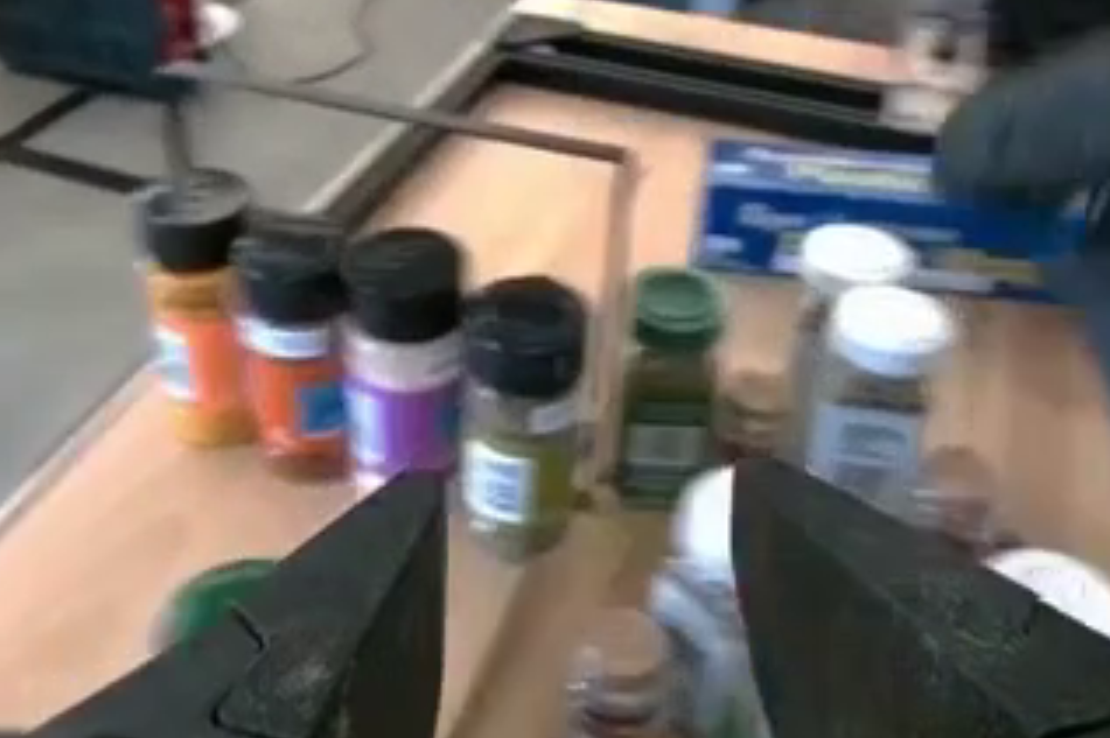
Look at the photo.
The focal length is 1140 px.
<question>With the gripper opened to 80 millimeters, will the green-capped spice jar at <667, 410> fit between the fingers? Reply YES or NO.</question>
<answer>YES</answer>
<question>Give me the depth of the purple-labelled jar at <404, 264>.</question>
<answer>396 millimeters</answer>
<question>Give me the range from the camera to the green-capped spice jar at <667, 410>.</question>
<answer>476 millimeters</answer>
